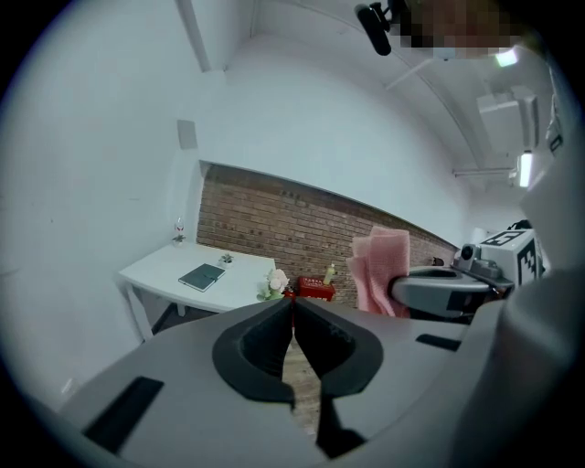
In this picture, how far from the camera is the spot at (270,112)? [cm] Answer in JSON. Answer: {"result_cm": 91.3}
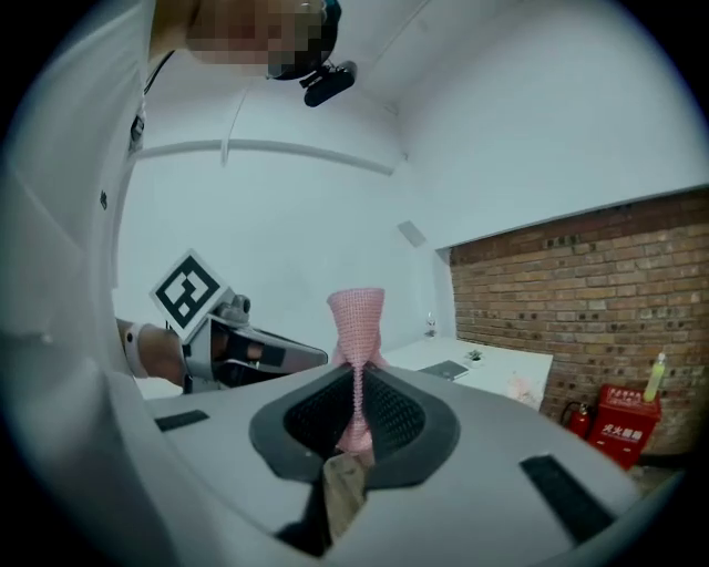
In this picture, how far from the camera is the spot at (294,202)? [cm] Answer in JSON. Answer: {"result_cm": 95.5}
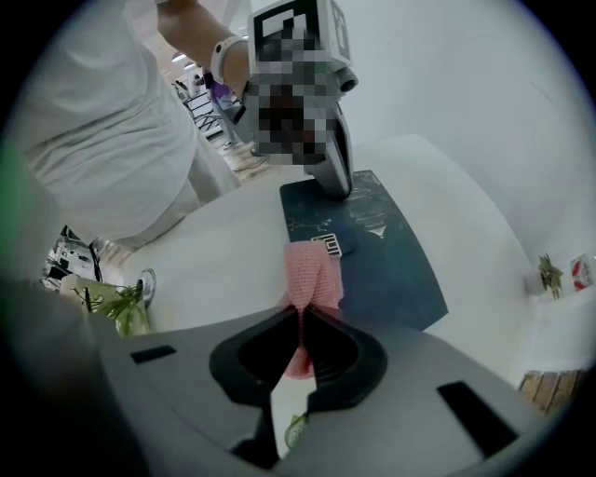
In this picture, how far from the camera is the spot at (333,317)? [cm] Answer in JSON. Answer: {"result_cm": 8.5}
